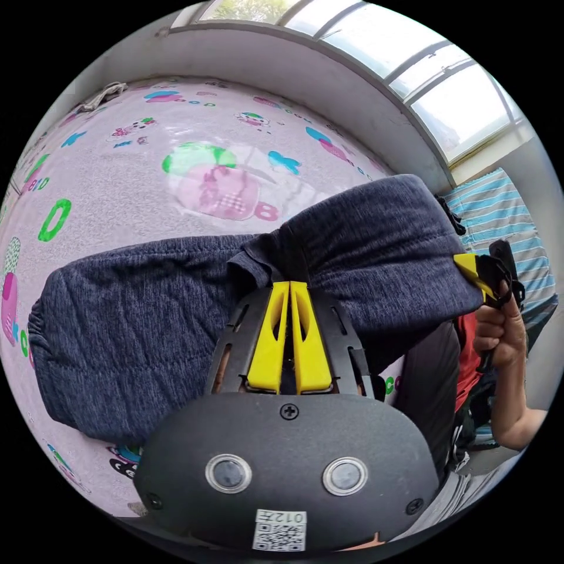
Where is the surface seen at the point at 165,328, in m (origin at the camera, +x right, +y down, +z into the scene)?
(-0.105, 0.037, 0.121)

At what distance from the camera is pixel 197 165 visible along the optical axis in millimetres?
232

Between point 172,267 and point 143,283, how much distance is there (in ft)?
0.107

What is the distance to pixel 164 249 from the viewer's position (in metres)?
0.133

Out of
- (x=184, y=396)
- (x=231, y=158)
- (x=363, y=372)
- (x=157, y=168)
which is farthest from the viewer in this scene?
(x=231, y=158)

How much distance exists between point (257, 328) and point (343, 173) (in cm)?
60.6

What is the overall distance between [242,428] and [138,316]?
0.136 metres

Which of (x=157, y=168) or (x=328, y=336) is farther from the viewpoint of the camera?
(x=157, y=168)

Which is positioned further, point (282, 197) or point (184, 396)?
point (282, 197)

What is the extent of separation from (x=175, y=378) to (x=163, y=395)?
2.0 cm

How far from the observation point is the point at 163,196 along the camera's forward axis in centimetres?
19.1

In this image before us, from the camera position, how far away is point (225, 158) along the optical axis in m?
0.265

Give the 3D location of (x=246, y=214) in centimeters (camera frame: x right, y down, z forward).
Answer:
(-6.1, -11.6, 24.5)

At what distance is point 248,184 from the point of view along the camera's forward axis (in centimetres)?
26.7

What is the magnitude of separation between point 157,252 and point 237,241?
0.084 meters

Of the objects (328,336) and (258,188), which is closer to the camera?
(328,336)

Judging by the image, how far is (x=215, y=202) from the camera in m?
0.227

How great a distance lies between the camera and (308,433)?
40 millimetres

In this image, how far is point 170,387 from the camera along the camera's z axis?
105 mm

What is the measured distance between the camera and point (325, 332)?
0.273ft

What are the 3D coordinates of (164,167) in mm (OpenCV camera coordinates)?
(-215, -213, 202)

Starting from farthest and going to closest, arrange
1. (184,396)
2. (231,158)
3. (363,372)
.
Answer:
(231,158) > (184,396) > (363,372)

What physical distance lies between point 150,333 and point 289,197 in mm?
317
